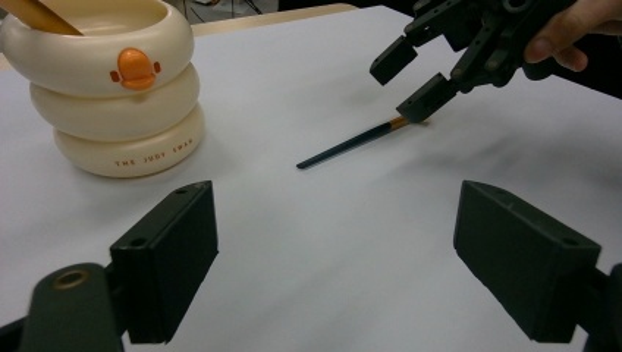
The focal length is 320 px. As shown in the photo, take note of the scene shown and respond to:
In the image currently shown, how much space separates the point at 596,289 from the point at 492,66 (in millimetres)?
178

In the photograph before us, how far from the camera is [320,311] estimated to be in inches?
6.91

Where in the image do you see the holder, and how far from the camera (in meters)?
(118, 96), 0.182 meters

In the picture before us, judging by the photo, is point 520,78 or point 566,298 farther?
point 520,78

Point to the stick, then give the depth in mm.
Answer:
(345, 144), 280 mm

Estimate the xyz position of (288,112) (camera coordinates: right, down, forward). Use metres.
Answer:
(-0.022, -0.063, 0.315)

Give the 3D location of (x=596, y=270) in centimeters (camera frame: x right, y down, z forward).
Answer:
(5.9, 1.9, 6.5)

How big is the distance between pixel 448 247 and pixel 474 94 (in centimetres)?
25.2

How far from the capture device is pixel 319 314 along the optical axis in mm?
174

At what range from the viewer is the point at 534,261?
0.230 feet

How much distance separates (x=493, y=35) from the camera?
0.21 metres

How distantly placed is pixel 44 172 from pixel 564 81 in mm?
604

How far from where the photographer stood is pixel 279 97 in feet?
1.09

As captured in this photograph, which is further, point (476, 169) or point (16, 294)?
point (476, 169)

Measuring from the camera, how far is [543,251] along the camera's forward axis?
0.07m

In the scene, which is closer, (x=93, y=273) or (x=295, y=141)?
(x=93, y=273)

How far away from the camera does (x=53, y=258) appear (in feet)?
0.58

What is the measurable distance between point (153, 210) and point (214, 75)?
11.91 inches

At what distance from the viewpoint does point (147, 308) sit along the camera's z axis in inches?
2.66
